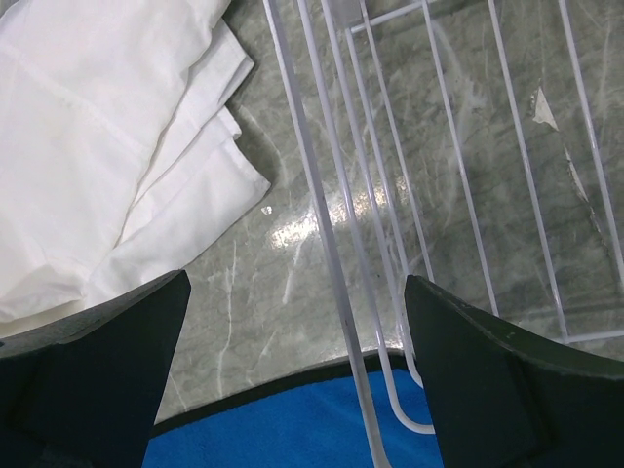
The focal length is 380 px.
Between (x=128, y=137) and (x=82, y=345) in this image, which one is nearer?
(x=82, y=345)

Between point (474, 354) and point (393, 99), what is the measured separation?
0.185 m

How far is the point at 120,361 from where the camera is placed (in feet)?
0.320

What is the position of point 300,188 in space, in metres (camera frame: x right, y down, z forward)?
(-0.007, -0.032, 0.258)

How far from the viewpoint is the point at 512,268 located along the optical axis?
0.223m

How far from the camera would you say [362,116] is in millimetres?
241

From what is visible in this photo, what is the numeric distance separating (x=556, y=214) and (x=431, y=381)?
15.2 centimetres

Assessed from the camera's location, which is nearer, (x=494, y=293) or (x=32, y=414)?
(x=32, y=414)

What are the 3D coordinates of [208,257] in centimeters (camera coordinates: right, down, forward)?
(-7.7, 1.6, 28.6)

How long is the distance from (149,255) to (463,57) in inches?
9.66

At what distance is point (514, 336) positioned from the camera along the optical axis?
8.5 cm

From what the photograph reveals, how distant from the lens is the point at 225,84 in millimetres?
250

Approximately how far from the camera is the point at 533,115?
0.211 meters

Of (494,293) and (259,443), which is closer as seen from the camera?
(494,293)

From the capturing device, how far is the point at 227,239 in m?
0.280

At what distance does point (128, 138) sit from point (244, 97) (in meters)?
0.089

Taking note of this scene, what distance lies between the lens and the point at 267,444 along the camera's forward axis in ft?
0.924
